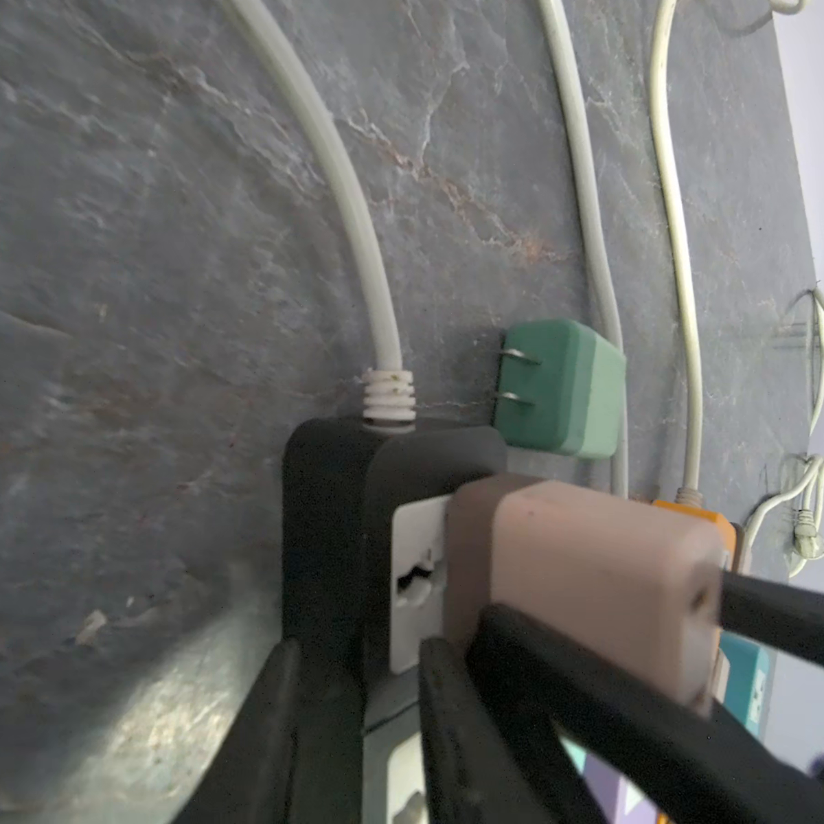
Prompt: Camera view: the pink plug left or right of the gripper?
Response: right

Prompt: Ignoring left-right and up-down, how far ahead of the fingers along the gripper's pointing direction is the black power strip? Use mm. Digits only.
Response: 19

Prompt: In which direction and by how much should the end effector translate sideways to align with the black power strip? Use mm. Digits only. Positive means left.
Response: 4

